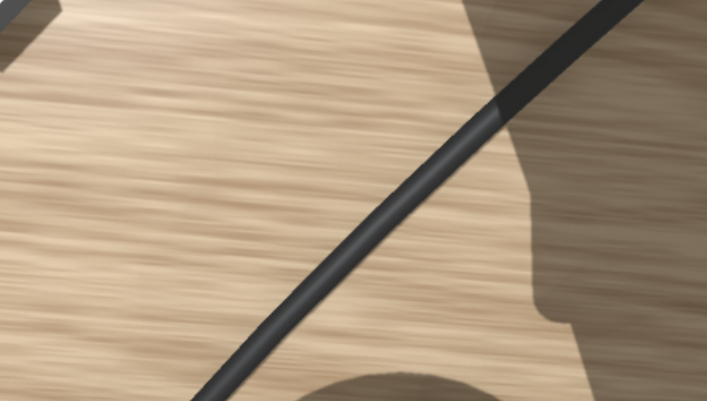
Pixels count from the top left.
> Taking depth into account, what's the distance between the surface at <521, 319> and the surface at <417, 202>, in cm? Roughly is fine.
~3 cm
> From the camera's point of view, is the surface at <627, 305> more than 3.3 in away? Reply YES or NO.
YES
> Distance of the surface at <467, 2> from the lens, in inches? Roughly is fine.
It's roughly 5 in from the lens.
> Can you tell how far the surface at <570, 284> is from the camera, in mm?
153 mm, roughly.
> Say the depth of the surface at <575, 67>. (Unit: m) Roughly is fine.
Its depth is about 0.14 m.
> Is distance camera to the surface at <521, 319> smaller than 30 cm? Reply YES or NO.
YES
